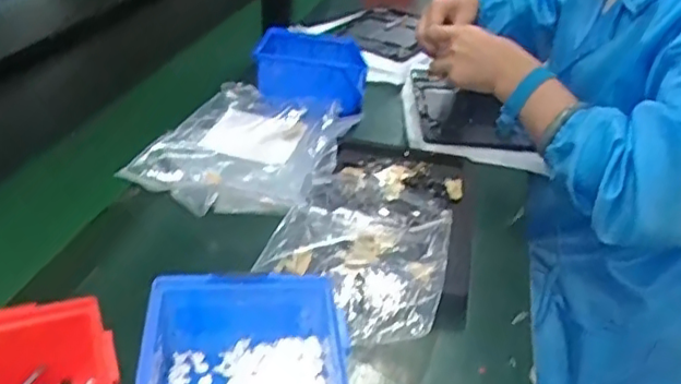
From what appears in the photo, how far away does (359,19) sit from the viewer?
1190 millimetres

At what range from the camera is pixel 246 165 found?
71.8 centimetres

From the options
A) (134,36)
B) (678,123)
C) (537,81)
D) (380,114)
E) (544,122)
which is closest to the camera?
(678,123)

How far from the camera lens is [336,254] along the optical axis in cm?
56.3

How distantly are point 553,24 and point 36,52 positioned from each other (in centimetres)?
96.2

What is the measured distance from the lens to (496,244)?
0.671m

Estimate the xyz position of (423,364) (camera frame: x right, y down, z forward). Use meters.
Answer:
(0.061, 0.126, 0.489)

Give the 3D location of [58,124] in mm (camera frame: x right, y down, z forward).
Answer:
(-569, -135, 1358)

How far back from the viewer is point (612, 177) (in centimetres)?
62.3

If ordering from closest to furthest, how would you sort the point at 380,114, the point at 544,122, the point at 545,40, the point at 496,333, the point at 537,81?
the point at 496,333 < the point at 537,81 < the point at 544,122 < the point at 380,114 < the point at 545,40

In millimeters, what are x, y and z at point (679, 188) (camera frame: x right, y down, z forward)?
(303, -3, 603)

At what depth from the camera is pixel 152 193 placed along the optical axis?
654mm

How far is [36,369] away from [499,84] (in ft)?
1.702

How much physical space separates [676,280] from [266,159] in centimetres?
46.8

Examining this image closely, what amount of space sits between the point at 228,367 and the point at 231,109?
1.278 ft

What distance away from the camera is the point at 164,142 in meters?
0.710

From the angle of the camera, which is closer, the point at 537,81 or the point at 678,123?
the point at 678,123

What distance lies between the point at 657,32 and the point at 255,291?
0.390 meters

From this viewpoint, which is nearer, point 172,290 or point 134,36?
point 172,290

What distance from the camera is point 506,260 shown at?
657 mm

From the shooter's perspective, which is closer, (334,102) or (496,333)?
(496,333)

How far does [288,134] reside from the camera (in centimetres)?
78.4

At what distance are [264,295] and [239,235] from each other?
20.0cm
